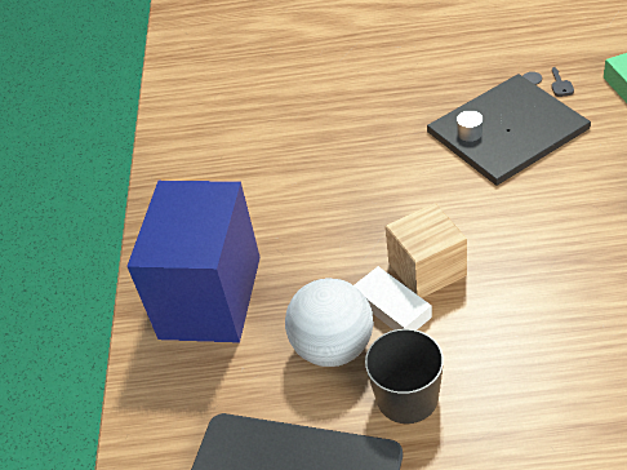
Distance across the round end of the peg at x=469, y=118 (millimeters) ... 23
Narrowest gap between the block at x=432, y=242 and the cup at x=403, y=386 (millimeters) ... 64
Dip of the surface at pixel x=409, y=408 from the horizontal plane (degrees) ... 84
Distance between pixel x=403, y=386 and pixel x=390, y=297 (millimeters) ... 77
